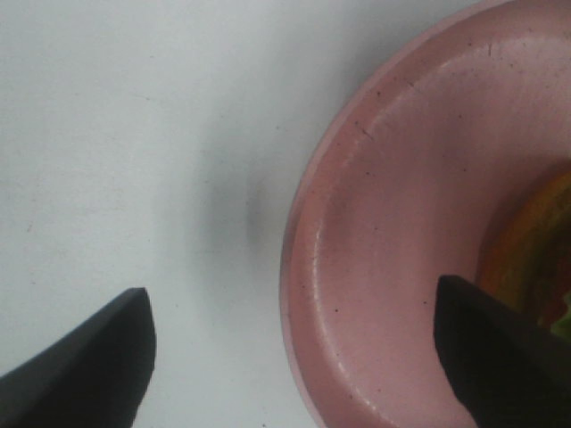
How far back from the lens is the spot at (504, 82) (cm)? 18.1 cm.
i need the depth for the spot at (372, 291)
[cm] 19.0 cm.
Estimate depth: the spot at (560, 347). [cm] 8.2 cm.
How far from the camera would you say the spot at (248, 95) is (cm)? 17.2 cm.
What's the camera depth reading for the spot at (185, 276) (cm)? 18.3 cm.
